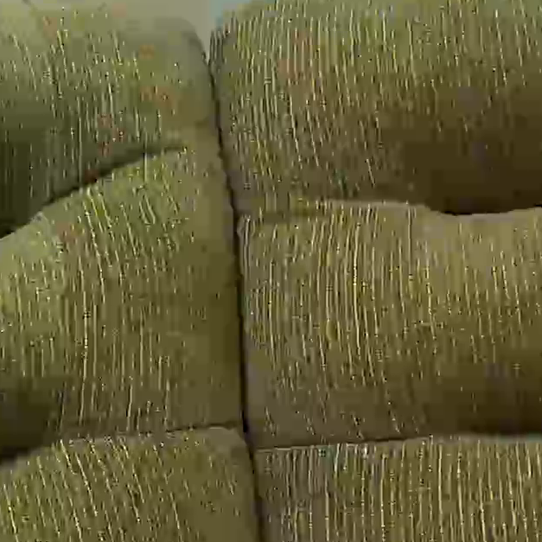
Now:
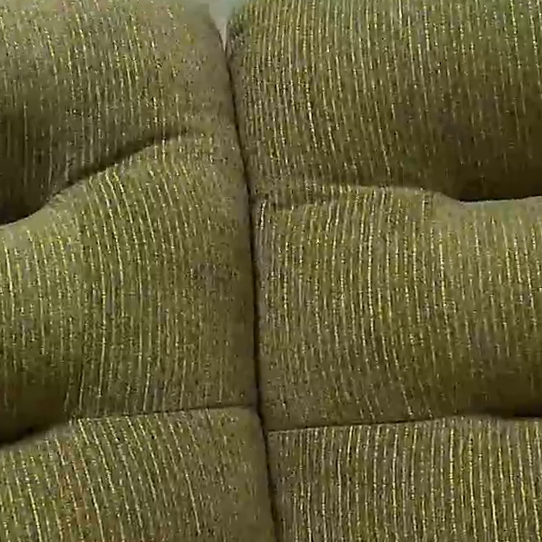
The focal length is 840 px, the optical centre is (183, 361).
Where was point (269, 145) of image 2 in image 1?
[253, 161]
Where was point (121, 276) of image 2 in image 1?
[103, 294]
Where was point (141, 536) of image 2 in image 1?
out of view
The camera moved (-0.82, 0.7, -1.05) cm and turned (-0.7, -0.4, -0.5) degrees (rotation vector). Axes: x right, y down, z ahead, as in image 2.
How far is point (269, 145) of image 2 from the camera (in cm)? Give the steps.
Match in image 1: (253, 161)
Lens distortion: small
With the camera's turn undone = (253, 161) rotated by (0.7, 0.4, 0.5) degrees = (261, 151)
Shift in x = 261 - 269 = -8 px, too small to triangulate
Depth by eye ≈ 79.2 cm
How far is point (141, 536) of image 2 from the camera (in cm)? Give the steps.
Match in image 1: out of view, so can't triangulate
Depth by eye ≈ 65.2 cm
